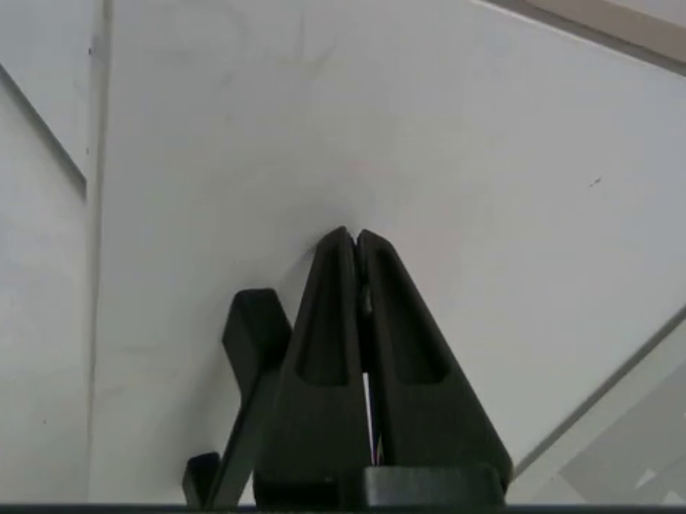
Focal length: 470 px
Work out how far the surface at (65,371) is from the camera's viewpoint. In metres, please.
about 0.780 m
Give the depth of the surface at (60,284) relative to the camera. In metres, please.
about 0.923 m
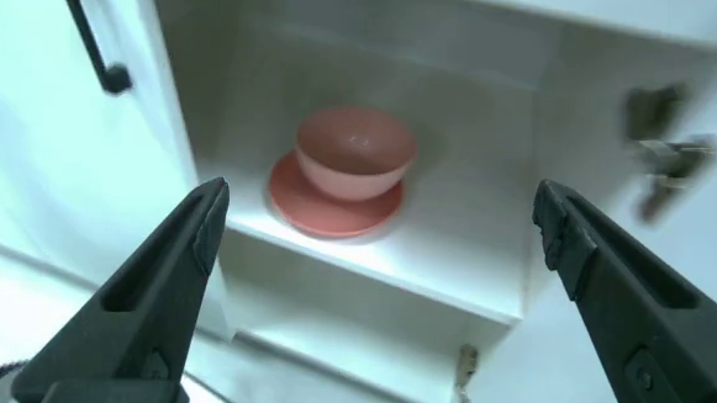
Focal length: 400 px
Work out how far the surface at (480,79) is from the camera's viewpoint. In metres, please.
about 0.685 m
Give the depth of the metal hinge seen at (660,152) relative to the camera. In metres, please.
about 0.236 m
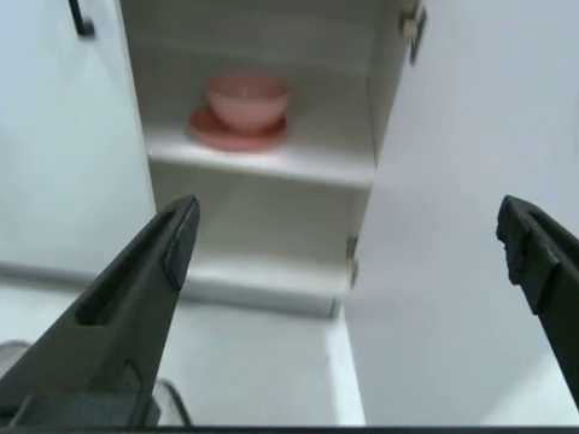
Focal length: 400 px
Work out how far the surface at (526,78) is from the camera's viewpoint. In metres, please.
about 0.265 m
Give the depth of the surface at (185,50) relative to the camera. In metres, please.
about 0.923 m
